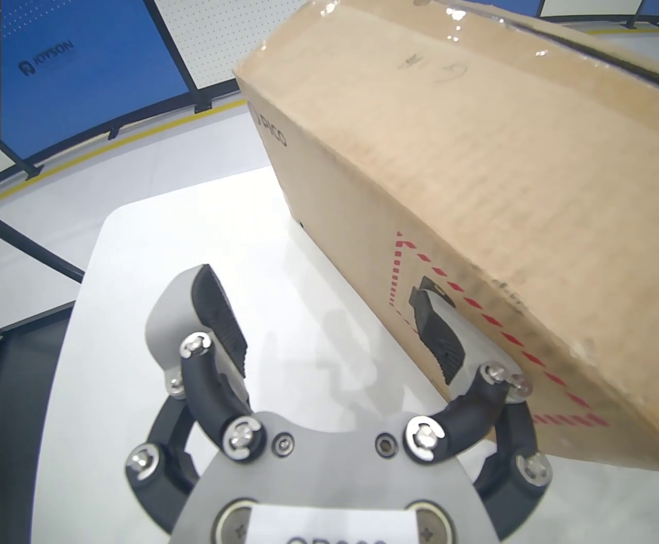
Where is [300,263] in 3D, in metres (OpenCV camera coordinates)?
(-0.038, -0.010, 0.283)

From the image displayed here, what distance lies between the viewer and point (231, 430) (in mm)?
58

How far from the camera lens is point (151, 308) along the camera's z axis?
0.922ft

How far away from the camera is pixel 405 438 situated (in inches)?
2.23

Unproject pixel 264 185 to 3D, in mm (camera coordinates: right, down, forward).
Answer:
(-99, -126, 354)

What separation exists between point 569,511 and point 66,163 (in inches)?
110.59

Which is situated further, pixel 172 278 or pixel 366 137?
pixel 172 278

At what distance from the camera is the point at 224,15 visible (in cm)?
142.3

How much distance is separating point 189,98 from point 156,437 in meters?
2.34

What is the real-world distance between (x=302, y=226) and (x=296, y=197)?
0.07 m

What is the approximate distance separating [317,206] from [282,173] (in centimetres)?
6.0

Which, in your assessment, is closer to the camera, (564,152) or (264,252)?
(564,152)

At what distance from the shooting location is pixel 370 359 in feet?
0.73

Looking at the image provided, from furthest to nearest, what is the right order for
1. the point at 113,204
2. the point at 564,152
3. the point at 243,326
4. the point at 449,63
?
the point at 113,204 > the point at 243,326 > the point at 449,63 > the point at 564,152

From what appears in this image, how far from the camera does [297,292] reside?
26.6 centimetres

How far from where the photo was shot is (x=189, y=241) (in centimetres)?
32.3

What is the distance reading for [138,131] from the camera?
1.75m

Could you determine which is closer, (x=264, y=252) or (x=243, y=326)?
(x=243, y=326)

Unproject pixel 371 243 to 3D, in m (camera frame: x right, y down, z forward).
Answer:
(0.022, -0.017, 0.143)

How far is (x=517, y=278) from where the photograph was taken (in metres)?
0.08

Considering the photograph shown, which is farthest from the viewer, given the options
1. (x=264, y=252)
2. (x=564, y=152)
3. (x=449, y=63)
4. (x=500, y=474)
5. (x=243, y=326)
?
(x=264, y=252)

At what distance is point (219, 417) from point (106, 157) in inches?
93.14

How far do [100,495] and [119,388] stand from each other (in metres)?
0.09
